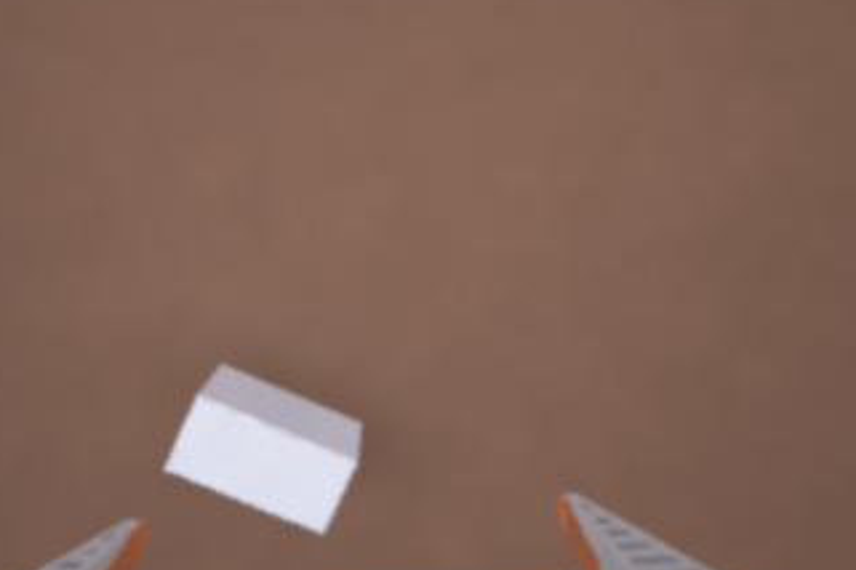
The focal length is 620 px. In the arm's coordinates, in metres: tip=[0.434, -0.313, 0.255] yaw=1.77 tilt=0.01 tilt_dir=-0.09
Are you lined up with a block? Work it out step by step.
Block: at (268, 448)
Where the gripper would land: (371, 326)
Offset right in the picture ≈ -0.045 m
Offset up in the picture ≈ -0.039 m
Picture right, in the arm's axes = (cos(yaw), sin(yaw)) = (cos(1.77), sin(1.77)) = (-0.198, 0.980)
Picture up, in the arm's axes = (-sin(yaw), cos(yaw)) = (-0.980, -0.198)
Move = offset right · picture right + offset up · picture up = -0.045 · (-0.198, 0.980) + (-0.039) · (-0.980, -0.198) = (0.047, -0.036) m
New position = tip + move = (0.434, -0.313) + (0.047, -0.036) = (0.481, -0.349) m
Length of the move = √(0.047² + (-0.036)²) = 0.059 m
Lined up (within 0.02 m)? 0.059 ≥ 0.02, so no
